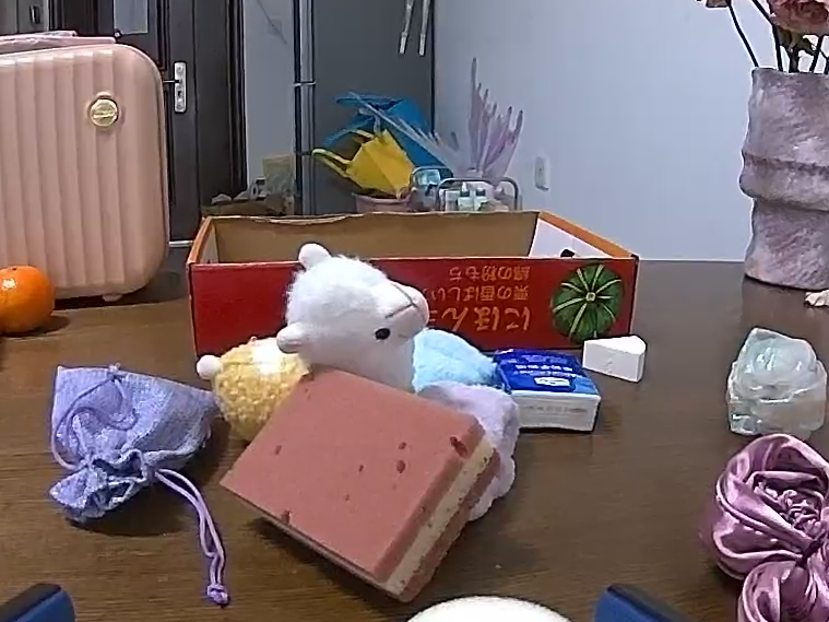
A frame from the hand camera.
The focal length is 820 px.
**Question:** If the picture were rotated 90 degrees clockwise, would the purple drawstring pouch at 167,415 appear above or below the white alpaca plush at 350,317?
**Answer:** above

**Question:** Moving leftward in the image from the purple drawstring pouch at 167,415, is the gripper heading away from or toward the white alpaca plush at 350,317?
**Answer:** away from

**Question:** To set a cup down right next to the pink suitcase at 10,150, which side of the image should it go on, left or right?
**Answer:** left

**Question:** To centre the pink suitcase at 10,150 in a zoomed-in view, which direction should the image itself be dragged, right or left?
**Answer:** right

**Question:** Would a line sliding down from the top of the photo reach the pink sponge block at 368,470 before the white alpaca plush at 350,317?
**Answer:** no

